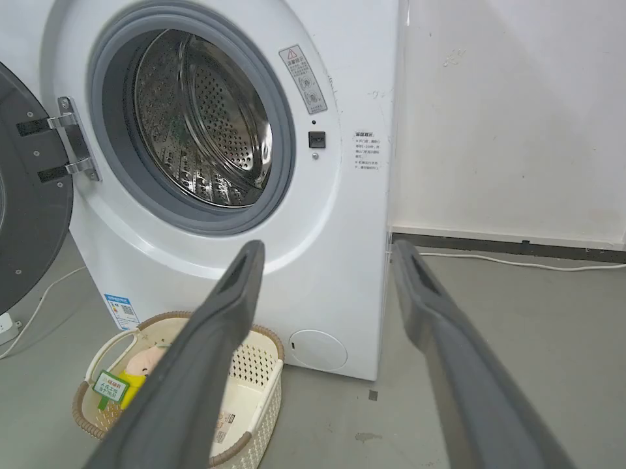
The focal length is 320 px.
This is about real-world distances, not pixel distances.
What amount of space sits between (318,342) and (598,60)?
87.4 cm

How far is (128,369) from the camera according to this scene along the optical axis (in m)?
0.53

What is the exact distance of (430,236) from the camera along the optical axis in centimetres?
98.9

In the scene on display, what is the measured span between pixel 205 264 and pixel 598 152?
0.97 metres

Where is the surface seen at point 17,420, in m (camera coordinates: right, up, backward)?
(-0.585, -0.369, -0.610)

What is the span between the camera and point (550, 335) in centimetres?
69.4

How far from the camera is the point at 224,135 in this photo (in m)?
0.85

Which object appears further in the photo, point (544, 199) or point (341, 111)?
point (544, 199)

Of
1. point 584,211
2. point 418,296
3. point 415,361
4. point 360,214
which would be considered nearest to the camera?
point 418,296

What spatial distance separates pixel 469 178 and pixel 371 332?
57.6 cm

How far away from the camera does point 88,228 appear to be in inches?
23.75

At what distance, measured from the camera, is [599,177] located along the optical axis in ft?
2.59

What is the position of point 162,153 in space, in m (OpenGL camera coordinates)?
(-0.295, 0.159, -0.623)

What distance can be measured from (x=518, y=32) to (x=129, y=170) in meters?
0.87

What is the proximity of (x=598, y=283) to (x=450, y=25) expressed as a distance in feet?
2.52

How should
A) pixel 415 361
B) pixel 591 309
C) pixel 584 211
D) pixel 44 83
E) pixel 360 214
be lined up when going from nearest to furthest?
pixel 360 214 → pixel 44 83 → pixel 415 361 → pixel 591 309 → pixel 584 211

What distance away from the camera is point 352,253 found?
46.6cm

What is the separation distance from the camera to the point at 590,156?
0.77m

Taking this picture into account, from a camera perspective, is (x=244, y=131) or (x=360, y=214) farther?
(x=244, y=131)

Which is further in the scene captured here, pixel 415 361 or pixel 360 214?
pixel 415 361

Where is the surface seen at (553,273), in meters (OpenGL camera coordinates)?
(0.679, -0.110, -0.875)

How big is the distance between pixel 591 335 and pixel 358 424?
0.56 metres

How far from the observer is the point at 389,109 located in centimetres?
35.5
